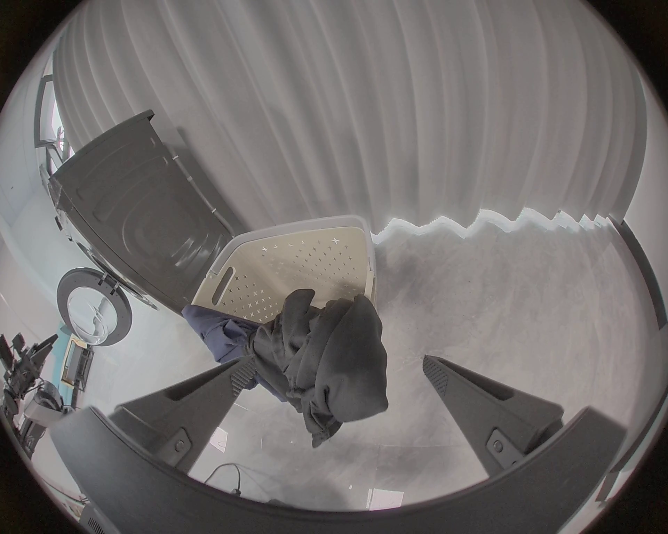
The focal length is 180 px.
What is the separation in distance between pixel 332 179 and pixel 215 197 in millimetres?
501

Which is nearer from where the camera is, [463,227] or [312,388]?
[312,388]

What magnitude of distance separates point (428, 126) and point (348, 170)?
306 mm

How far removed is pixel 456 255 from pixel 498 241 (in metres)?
0.211

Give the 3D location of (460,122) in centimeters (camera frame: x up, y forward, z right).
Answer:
(44.9, 39.6, 39.0)

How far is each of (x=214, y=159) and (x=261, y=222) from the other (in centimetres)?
37.9

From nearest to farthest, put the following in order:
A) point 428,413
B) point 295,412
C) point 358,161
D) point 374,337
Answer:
point 374,337, point 428,413, point 295,412, point 358,161

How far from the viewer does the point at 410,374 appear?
1.406 ft

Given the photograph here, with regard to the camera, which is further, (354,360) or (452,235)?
(452,235)

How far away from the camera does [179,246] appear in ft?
1.600

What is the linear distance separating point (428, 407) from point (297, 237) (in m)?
0.541

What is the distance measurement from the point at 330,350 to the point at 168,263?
61.0 centimetres

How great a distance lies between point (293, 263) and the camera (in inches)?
19.78

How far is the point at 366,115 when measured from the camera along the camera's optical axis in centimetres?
43.2

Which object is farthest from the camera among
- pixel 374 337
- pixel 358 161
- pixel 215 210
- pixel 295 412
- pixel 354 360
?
pixel 215 210

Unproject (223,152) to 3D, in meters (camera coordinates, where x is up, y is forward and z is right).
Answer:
(0.483, 0.613, -0.465)

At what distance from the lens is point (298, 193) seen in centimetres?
77.4

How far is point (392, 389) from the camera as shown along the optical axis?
418mm

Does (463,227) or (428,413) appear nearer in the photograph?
(428,413)

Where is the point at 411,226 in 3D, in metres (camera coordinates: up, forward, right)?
(0.176, 0.754, 0.341)

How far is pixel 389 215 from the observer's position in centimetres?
74.0

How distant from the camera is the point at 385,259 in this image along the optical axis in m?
0.708

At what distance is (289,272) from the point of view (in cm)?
53.5
